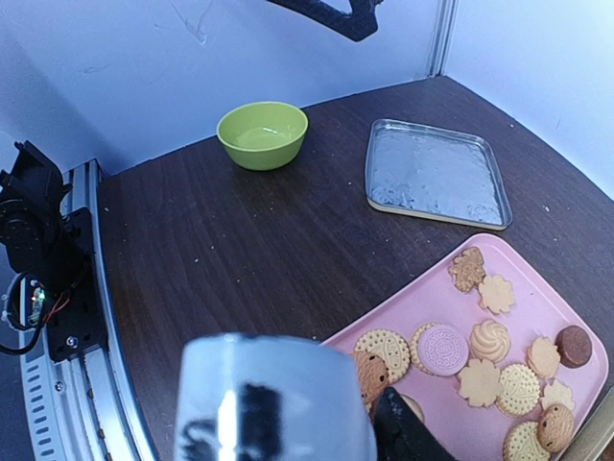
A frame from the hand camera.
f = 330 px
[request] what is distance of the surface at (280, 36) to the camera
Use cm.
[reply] 45.6cm.
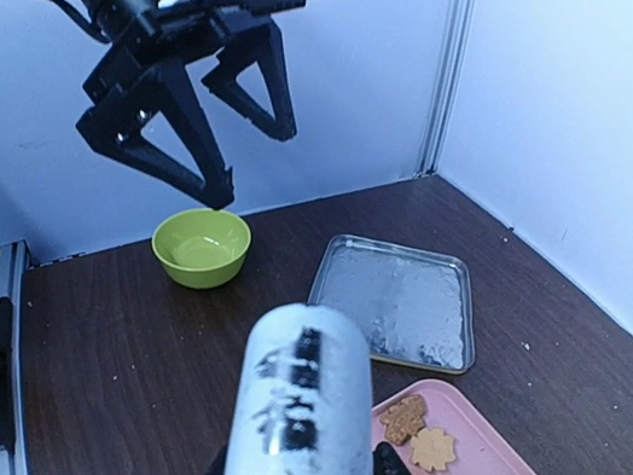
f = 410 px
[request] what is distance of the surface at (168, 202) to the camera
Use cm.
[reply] 57.0cm.
